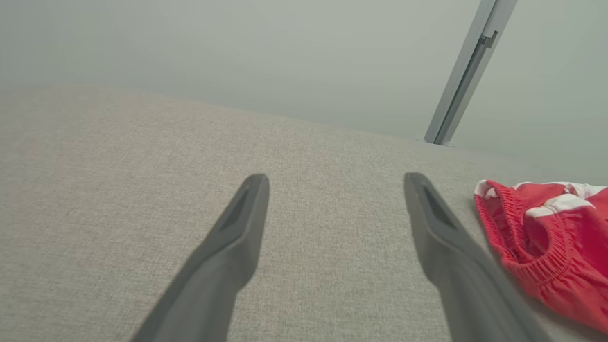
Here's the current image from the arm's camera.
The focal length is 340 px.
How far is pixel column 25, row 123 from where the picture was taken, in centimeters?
34
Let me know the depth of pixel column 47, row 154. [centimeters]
30
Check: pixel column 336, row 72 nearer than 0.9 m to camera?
yes
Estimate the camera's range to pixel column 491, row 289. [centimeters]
7
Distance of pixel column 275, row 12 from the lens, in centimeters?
62
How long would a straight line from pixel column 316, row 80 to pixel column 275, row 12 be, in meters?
0.15
